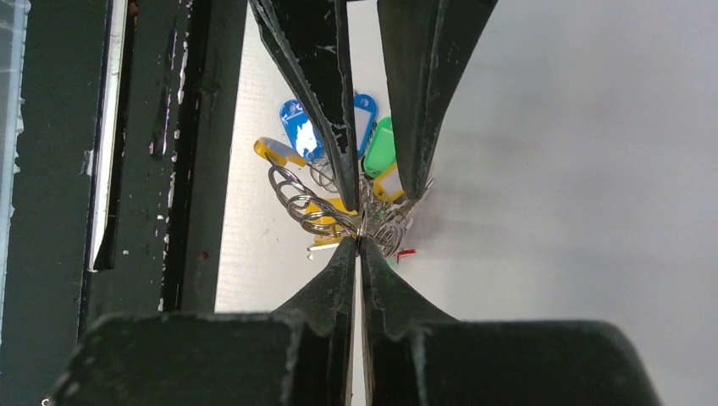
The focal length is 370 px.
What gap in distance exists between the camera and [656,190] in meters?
0.29

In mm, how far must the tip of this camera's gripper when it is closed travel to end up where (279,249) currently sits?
150

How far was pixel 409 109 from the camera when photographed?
0.12 m

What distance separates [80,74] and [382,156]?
0.24 metres

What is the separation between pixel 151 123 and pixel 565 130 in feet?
1.05

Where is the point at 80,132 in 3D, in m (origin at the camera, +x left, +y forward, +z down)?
(0.215, 0.274, -0.054)

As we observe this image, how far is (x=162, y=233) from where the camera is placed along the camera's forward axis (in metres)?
0.28

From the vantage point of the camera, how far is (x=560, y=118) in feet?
0.93

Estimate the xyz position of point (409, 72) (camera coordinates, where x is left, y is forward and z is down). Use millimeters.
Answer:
(-15, 115, -41)

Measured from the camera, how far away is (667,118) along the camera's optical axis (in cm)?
28.4

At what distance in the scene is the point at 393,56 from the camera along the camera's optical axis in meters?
0.13

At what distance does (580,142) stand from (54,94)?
0.41 metres

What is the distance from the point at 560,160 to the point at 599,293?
112 mm

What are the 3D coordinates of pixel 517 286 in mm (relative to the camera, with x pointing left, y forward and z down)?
(-123, 288, 66)

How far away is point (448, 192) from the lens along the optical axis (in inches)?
11.19

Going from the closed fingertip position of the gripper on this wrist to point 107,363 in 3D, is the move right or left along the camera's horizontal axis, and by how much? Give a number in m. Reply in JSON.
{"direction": "left", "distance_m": 0.020}

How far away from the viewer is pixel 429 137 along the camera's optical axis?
122 millimetres

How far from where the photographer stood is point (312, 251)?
0.935 ft

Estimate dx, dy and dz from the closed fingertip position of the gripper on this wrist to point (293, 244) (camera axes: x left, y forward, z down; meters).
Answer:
(0.052, 0.135, 0.015)

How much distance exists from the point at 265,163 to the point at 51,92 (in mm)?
168

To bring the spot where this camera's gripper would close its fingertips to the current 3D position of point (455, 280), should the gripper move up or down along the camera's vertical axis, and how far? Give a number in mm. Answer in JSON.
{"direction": "down", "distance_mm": 44}

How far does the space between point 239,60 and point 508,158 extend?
22.6 centimetres
